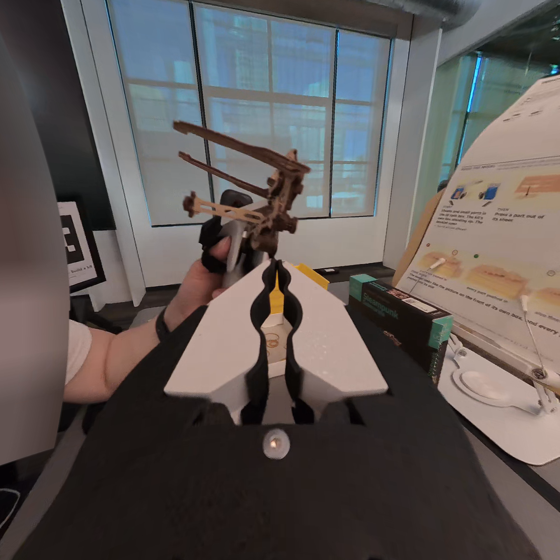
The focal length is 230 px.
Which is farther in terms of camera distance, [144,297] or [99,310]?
[144,297]

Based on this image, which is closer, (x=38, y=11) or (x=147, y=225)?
(x=38, y=11)

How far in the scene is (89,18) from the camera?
2001 mm

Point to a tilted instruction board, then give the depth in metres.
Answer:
(500, 242), 0.331 metres

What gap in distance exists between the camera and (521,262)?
12.00 inches

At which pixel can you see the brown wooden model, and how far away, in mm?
[272,212], 163 mm

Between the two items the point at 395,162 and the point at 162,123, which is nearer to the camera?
the point at 162,123

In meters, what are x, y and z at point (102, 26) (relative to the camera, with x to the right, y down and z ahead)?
(-1.544, -2.205, 2.040)

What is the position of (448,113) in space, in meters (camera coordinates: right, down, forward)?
(2.030, -2.012, 2.831)

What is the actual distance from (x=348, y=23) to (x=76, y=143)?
10.199 ft

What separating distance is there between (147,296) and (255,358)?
3073 millimetres

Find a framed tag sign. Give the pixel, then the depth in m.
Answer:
[75,242], 0.774 m

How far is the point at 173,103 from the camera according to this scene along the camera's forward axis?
7.916 feet

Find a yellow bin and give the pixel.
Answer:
(309, 275)

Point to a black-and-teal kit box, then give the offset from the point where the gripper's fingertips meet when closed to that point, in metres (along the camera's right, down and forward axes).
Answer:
[394, 315], offset (0.184, 0.070, 0.221)

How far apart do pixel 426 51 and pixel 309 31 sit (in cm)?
132.1

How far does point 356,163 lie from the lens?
3167 mm

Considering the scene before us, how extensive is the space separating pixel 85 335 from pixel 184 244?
2.60 meters

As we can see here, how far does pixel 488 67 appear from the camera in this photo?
320.0cm

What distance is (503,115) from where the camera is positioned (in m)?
0.40

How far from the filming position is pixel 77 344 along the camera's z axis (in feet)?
1.18

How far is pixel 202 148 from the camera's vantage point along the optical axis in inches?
102.80

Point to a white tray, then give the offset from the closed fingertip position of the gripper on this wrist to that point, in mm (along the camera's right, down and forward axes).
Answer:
(275, 342), offset (-8, 161, 403)
